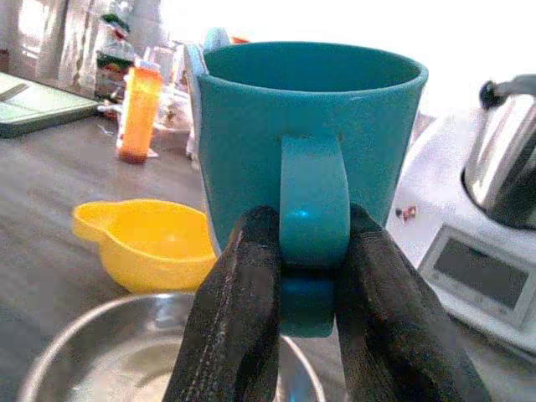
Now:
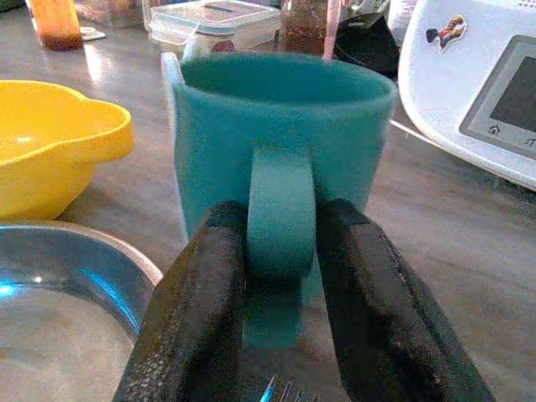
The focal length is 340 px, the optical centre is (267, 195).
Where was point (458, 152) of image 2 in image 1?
hidden
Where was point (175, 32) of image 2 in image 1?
hidden
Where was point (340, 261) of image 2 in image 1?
on the gripper
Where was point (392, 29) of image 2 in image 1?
hidden
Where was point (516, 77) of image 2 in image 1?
[445, 247]
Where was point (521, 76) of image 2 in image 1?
[447, 247]
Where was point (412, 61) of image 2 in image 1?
hidden
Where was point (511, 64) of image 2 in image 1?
[442, 240]
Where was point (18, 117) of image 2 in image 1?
[178, 227]
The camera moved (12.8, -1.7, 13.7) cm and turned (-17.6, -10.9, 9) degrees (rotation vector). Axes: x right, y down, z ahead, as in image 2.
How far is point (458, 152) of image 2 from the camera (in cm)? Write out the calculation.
Same point in image 1: hidden, so can't triangulate
Depth ≈ 25.7 cm
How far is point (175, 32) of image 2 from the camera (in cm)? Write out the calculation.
Same point in image 1: hidden, so can't triangulate
Depth ≈ 37.0 cm
